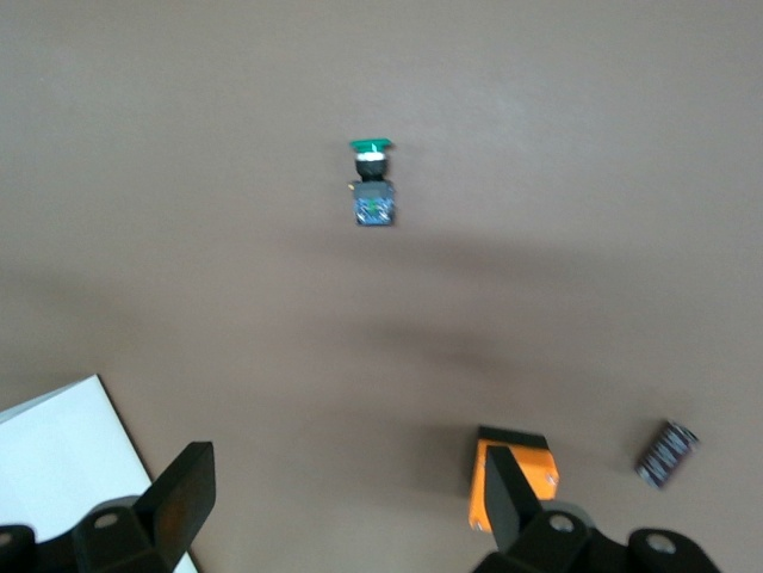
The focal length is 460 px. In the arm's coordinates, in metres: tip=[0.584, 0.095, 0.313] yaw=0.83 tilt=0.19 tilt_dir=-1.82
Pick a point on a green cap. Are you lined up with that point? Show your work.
Green cap: at (364, 146)
Spot straight below the gripper: (422, 284)
Gap right in the picture ≈ -0.051 m
Gap up in the picture ≈ 0.133 m
Picture right, in the arm's axes = (cos(yaw), sin(yaw)) = (cos(0.83), sin(0.83)) = (0.675, 0.738)
Picture up, in the arm's axes = (-sin(yaw), cos(yaw)) = (-0.738, 0.675)
Move = gap right × picture right + gap up × picture up = -0.051 × (0.675, 0.738) + 0.133 × (-0.738, 0.675) = (-0.133, 0.052) m
Goal = tip + move = (0.584, 0.095) + (-0.133, 0.052) = (0.451, 0.147) m
Length of the move = √((-0.133)² + 0.052²) = 0.143 m
Lined up (within 0.02 m)? 0.143 ≥ 0.02, so no
